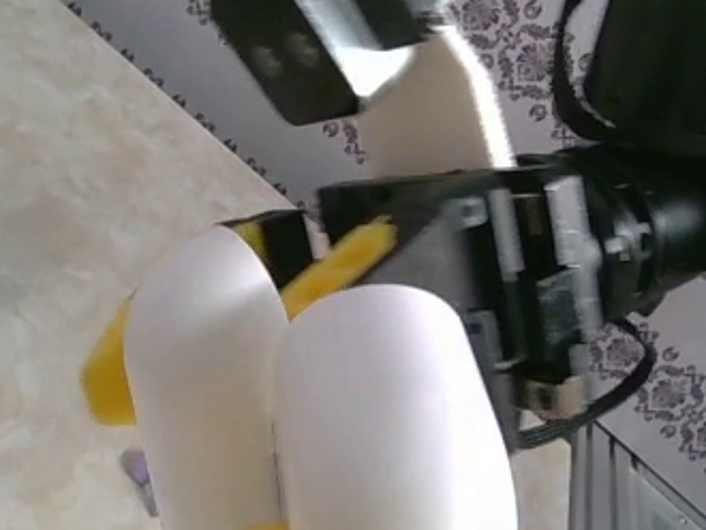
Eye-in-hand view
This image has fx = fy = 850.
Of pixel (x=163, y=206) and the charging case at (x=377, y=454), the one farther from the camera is pixel (x=163, y=206).
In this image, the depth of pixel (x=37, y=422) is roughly 396 millimetres.
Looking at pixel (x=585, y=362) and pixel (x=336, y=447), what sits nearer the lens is pixel (x=336, y=447).
